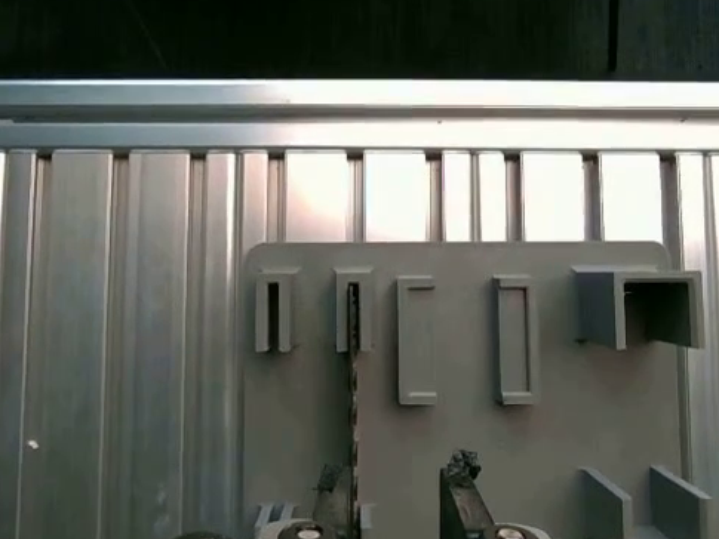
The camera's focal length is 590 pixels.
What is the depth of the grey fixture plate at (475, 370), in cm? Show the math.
True size ≈ 21.0 cm
Edge pixels: (244, 407), (677, 404)
Apparent size = √((677 − 244)² + (407 − 404)²) = 433 px
Depth = focal length × true size / apparent size = 590 × 21.0 / 433 = 28.6 cm
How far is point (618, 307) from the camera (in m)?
0.248
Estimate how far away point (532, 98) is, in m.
0.298
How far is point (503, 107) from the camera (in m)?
0.298
